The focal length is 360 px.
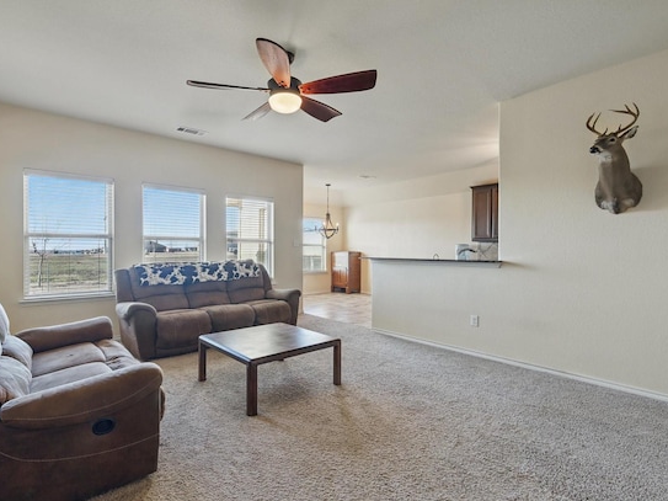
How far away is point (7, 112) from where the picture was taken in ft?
12.2

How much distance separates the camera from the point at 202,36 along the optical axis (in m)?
2.56

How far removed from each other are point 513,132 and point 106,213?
191 inches

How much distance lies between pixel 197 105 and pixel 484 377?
395cm

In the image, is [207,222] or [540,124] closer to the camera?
[540,124]

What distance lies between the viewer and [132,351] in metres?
3.68

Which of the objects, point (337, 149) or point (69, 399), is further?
point (337, 149)

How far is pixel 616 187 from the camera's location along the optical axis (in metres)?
2.97

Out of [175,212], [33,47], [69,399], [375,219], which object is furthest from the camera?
[375,219]

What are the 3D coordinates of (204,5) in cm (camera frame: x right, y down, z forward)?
(-83, -156, 224)

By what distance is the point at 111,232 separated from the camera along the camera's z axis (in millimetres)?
4456

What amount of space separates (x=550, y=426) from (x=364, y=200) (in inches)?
284

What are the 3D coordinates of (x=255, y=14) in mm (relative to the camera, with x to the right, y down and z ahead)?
(-524, -1553, 2338)

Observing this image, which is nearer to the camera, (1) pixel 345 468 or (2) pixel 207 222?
(1) pixel 345 468

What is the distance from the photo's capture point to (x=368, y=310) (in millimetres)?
6805

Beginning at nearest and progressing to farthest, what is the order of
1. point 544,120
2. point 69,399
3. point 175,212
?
1. point 69,399
2. point 544,120
3. point 175,212

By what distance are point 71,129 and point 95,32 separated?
2.16m

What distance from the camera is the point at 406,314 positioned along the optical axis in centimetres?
463

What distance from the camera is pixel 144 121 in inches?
167

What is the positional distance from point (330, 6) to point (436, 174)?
5440 mm

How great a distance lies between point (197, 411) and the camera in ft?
8.17

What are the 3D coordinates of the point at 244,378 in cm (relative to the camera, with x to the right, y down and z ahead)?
(-81, 114, 314)

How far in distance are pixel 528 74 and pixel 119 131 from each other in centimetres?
462
